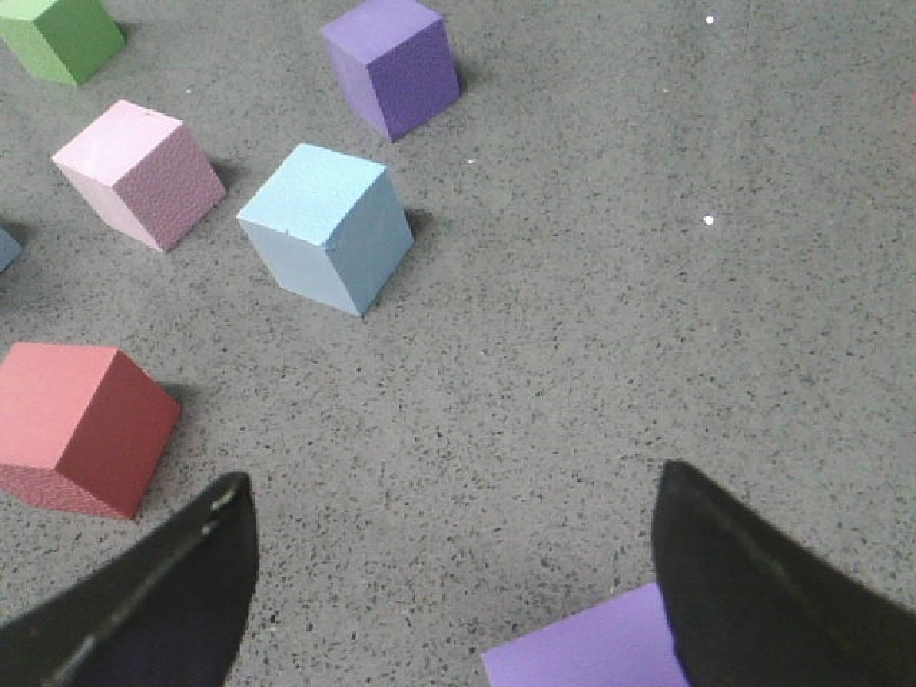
Calculate the end-effector-frame translation, excluding approach, that aligns the gripper with the light purple cube at (611, 644). Round it.

About 5 cm to the right and 10 cm down.

Sideways and up-down adjustment to point the claw at the pink cube at (135, 163)? Round it.

Move 19 cm to the left and 2 cm up to align with the pink cube at (135, 163).

How far ahead along the tool axis is the pink cube at (135, 163) from the TCP? Round it.

32 cm in the pointing direction.

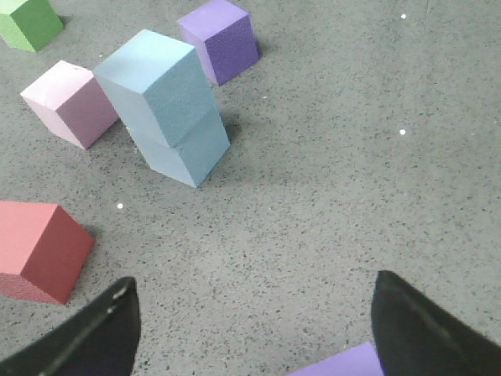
Calculate the end-effector-frame translation, excluding approach, that aligns the gripper with the pink cube at (66, 96). Round it.

About 19 cm to the left and 1 cm up.

How far ahead along the tool axis is the pink cube at (66, 96) from the TCP? Round it.

32 cm in the pointing direction.

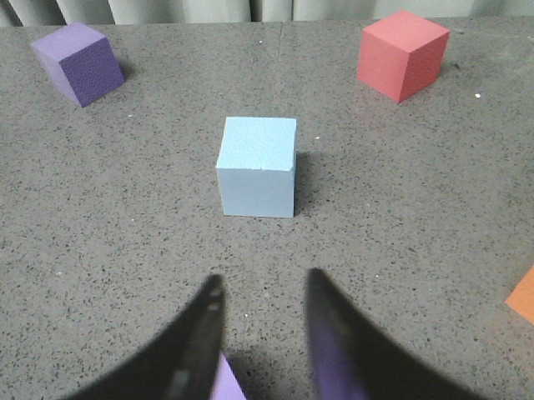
Calculate the end-effector-frame translation, excluding approach, that aligns the gripper with the pink cube at (403, 46). Round it.

About 13 cm to the right and 6 cm up.

How far ahead along the tool axis is the pink cube at (403, 46) from the TCP? Round it.

32 cm in the pointing direction.

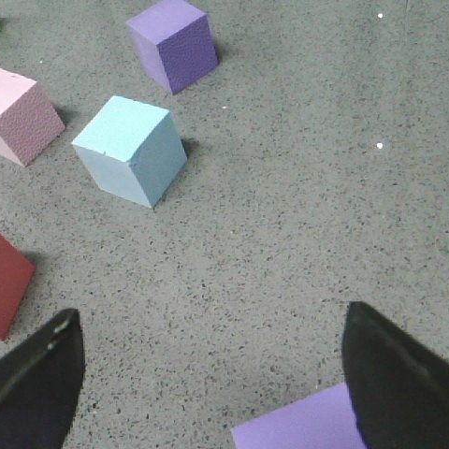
Calculate the end-effector-frame translation, excluding approach, that aligns the gripper with the purple cube at (170, 33). Round it.

About 4 cm to the left and 8 cm up.

How far ahead along the tool axis is the purple cube at (170, 33) from the TCP? Round it.

36 cm in the pointing direction.

